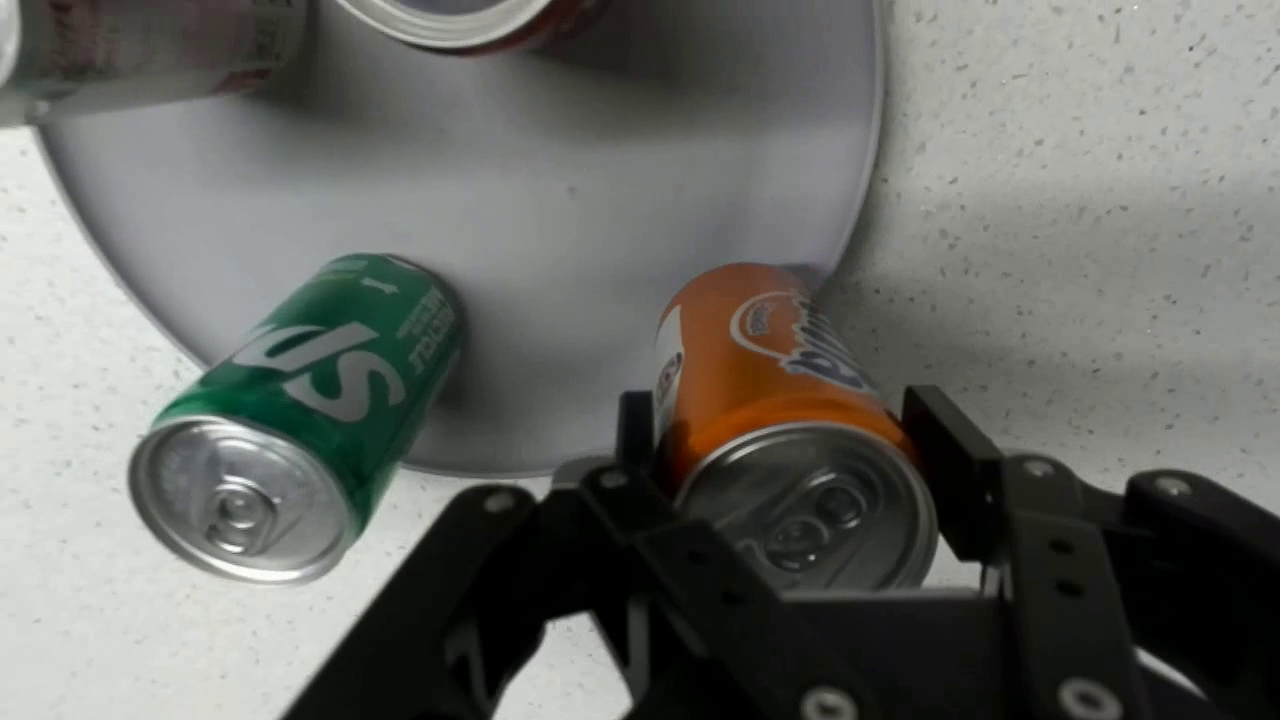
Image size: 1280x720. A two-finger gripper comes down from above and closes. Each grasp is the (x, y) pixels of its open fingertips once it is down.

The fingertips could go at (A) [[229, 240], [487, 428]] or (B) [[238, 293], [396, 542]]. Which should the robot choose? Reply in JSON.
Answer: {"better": "B", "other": "slips"}

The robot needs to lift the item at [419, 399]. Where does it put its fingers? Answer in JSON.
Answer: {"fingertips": [[169, 348], [417, 511]]}

